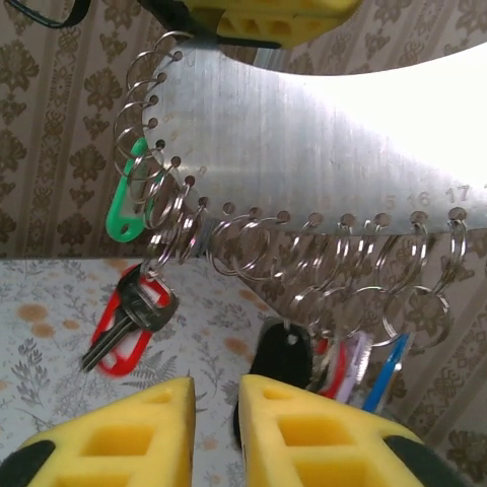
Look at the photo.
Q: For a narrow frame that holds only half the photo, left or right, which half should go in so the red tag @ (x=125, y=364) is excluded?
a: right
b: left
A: a
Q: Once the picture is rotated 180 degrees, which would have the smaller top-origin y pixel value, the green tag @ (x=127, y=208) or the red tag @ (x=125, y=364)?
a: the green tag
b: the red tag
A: b
